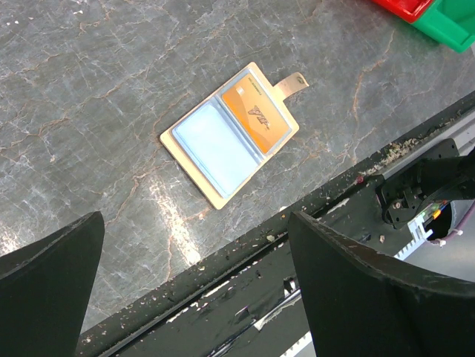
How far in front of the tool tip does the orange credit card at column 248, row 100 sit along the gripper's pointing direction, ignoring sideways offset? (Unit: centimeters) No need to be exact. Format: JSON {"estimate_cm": 23}
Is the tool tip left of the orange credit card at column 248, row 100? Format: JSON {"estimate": true}
